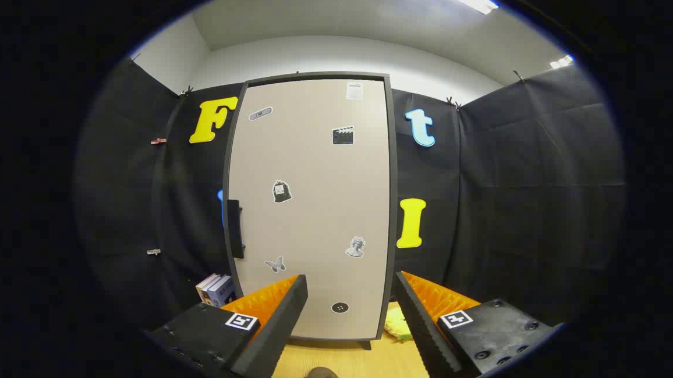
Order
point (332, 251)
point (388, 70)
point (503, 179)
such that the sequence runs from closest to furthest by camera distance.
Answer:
point (332, 251) < point (503, 179) < point (388, 70)

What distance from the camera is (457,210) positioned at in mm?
984

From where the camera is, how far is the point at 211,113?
0.862 m

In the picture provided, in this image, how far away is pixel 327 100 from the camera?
425mm

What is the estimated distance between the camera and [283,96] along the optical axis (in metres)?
0.433

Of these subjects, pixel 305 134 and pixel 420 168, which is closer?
pixel 305 134

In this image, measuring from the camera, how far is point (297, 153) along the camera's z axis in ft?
1.369

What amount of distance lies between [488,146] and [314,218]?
1016mm

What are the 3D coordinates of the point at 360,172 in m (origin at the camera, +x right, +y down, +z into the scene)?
(0.050, -0.041, 0.407)

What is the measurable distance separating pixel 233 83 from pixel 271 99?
881 millimetres

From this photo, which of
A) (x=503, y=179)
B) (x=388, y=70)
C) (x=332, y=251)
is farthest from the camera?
(x=388, y=70)

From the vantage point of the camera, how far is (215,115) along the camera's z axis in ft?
2.838

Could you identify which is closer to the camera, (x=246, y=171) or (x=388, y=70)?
(x=246, y=171)

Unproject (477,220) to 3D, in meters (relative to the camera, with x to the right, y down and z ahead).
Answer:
(0.790, 0.200, 0.847)

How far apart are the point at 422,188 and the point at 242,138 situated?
0.909 m

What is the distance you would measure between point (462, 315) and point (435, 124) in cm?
119.8

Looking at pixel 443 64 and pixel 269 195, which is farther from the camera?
pixel 443 64

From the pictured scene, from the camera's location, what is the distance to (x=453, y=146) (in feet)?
3.268

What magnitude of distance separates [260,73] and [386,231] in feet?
4.169

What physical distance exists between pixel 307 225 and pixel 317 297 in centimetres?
21.2

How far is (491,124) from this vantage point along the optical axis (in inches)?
28.85

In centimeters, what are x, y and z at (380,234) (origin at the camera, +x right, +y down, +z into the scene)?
(9.5, 11.4, 39.8)

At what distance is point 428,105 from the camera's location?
994mm
